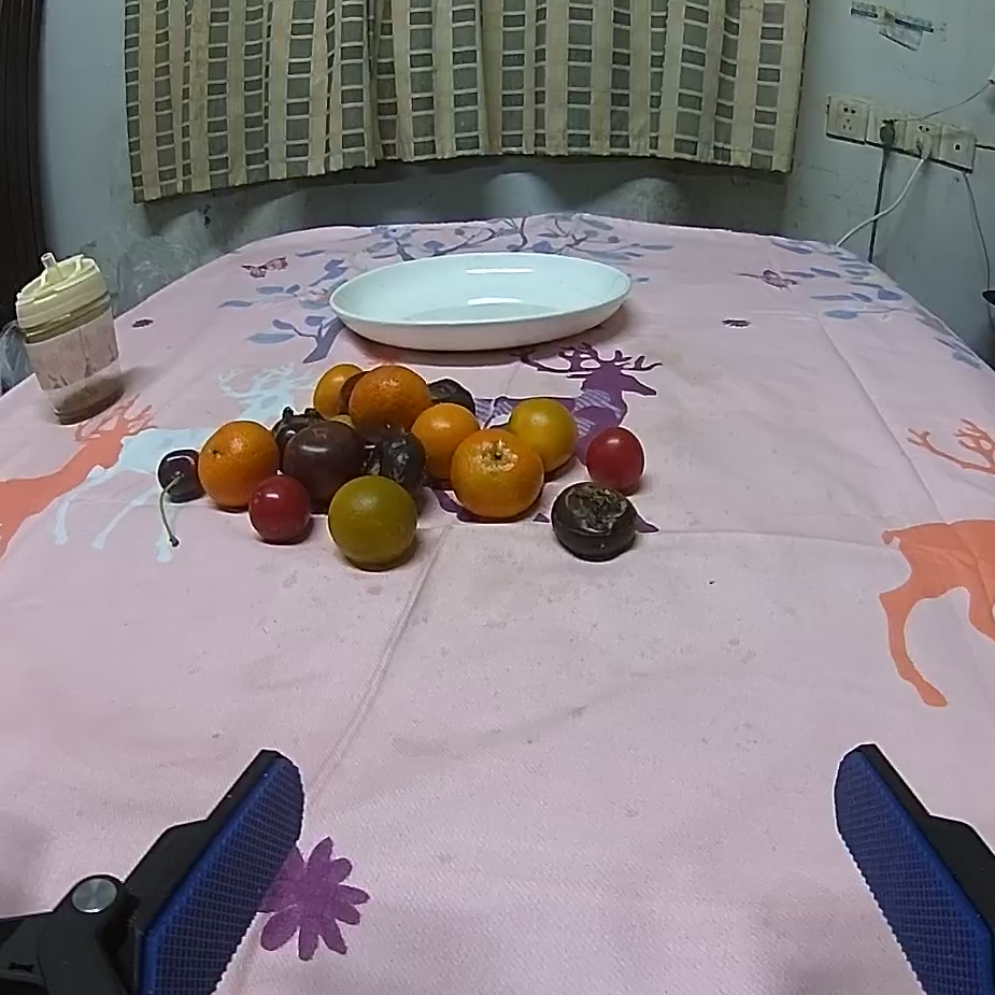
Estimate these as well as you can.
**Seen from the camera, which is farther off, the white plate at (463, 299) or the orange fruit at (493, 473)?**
white plate

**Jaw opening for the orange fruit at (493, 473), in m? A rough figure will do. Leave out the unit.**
0.04

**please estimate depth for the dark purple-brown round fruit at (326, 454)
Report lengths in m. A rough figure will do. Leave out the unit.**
0.29

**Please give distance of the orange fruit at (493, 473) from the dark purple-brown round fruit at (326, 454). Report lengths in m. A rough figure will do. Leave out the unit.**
0.08

